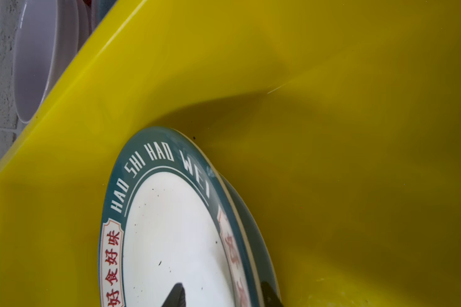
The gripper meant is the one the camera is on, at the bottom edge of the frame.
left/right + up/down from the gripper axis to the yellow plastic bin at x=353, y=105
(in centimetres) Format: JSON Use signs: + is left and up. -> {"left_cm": -7.3, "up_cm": 6.9}
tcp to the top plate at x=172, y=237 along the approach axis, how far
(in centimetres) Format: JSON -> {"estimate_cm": 5.3}
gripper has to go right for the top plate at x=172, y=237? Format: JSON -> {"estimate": false}
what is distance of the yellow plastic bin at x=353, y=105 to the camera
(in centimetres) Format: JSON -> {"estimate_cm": 11.1}
